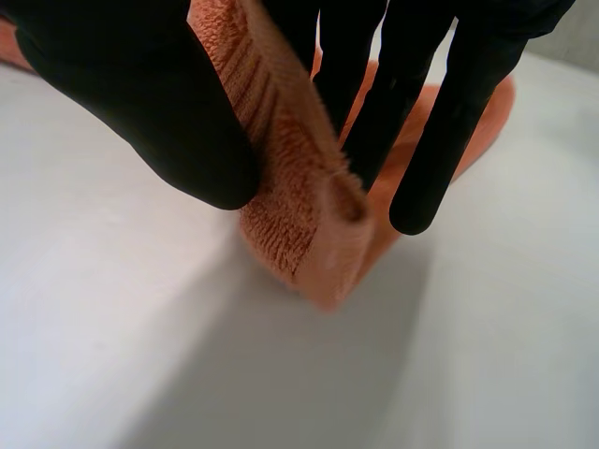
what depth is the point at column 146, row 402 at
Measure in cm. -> 13.6 centimeters
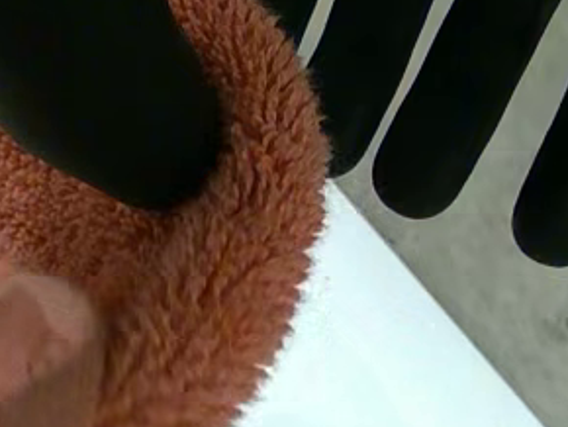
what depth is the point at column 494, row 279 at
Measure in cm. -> 66.9 centimeters
